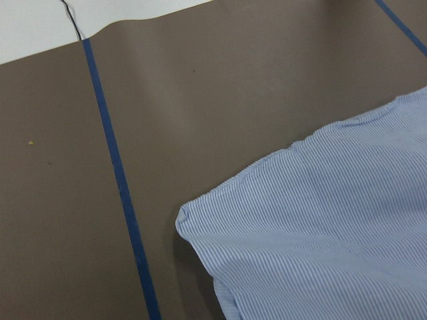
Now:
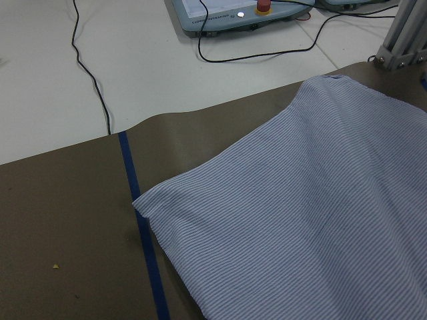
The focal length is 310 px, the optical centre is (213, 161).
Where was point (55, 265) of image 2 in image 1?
[30, 142]
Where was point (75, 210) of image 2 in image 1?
[45, 101]
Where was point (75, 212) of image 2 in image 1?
[46, 102]
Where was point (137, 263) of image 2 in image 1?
[99, 137]
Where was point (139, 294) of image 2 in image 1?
[100, 159]
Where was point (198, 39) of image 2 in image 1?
out of view
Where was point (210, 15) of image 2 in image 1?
out of view
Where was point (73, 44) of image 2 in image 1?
out of view
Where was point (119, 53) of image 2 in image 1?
out of view
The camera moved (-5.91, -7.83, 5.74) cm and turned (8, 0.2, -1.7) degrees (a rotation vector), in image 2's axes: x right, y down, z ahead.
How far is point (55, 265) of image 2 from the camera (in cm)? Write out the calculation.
In image 1: (30, 142)
Lens distortion: small
Without the rotation = (30, 142) rotated by (-8, -0.2, 1.7) degrees = (29, 180)
Parallax in y = 180 - 265 = -85 px
Pixels from centre = 180 - 161 = 19 px
Depth = (focal length * move down - pixels from centre * move ahead) / parallax = (310 * (-7.83) - 19 * 5.74) / (-85) = (-2427.3 - 109.06) / (-85) = -2536.36 / (-85) = 29.8 cm
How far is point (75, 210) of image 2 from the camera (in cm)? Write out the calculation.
In image 1: (45, 101)
Lens distortion: small
Without the rotation = (45, 101) rotated by (-8, -0.2, 1.7) degrees = (48, 140)
Parallax in y = 140 - 210 = -70 px
Pixels from centre = 140 - 161 = -21 px
Depth = (focal length * move down - pixels from centre * move ahead) / parallax = (310 * (-7.83) - (-21) * 5.74) / (-70) = (-2427.3 - (-120.54)) / (-70) = -2306.76 / (-70) = 33.0 cm
